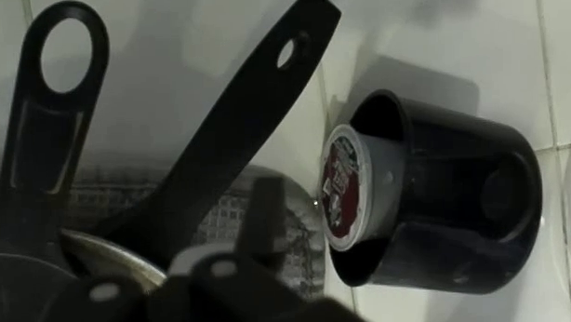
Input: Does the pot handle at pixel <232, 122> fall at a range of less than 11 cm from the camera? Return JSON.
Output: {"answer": false}
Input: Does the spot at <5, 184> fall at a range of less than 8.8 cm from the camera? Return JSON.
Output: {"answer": false}
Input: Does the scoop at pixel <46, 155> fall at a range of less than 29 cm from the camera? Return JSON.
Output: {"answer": true}
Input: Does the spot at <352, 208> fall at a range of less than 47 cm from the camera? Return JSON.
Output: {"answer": true}
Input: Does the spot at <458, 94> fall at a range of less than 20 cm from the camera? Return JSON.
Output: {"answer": false}
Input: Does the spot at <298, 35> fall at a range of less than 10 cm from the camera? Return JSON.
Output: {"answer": false}
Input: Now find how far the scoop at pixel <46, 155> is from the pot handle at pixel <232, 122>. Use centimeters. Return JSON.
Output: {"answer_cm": 5.9}
